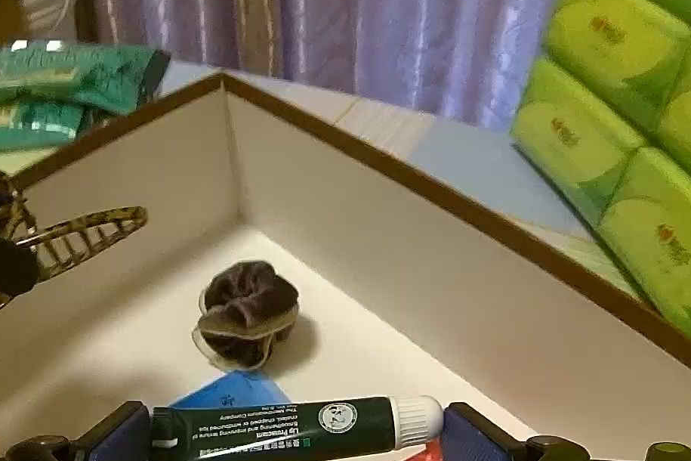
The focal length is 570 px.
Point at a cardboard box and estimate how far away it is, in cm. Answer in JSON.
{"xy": [425, 293], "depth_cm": 28.7}
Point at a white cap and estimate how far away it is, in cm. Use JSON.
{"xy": [417, 416], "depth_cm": 13.1}
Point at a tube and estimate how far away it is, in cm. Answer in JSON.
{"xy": [190, 440], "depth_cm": 12.9}
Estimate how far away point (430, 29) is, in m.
1.208
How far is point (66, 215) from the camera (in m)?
0.290
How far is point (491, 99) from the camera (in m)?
1.265
